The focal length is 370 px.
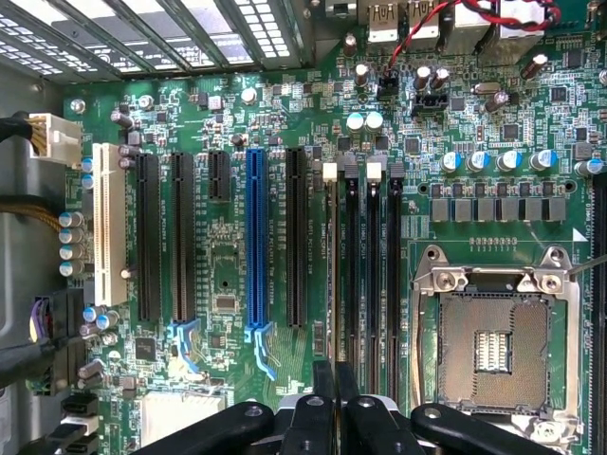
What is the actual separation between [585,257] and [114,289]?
236 mm

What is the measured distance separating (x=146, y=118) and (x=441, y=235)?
0.557 ft

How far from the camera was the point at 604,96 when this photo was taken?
0.564 ft

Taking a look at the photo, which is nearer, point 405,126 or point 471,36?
point 471,36

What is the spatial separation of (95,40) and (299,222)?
0.125 meters

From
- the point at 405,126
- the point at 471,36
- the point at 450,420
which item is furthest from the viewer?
the point at 405,126

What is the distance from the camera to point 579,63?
0.568ft

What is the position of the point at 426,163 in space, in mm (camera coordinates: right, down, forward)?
(61, -34, 185)

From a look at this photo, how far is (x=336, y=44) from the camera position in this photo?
189 mm

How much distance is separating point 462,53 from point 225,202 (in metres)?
0.140

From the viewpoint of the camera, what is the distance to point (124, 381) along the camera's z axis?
211 millimetres

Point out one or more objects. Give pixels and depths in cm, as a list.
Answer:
- empty processor socket [492,340]: 18.0 cm

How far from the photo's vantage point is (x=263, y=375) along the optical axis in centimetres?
20.0

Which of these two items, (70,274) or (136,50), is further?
(70,274)

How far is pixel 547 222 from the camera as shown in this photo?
0.176 metres

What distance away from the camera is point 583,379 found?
0.176 m

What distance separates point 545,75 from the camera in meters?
0.175

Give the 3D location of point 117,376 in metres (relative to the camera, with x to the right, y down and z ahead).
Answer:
(-0.106, 0.083, 0.212)
